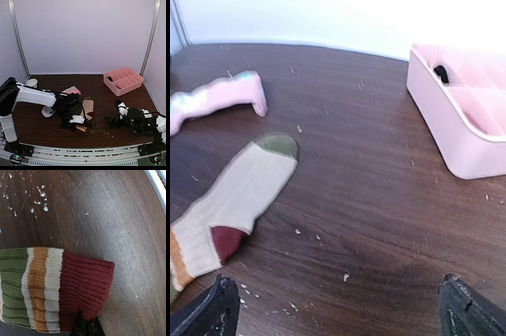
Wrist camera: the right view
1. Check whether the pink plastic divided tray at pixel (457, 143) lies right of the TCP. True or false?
true
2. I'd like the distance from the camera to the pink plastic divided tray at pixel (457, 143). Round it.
0.25m
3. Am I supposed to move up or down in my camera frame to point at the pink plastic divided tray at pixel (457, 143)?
up
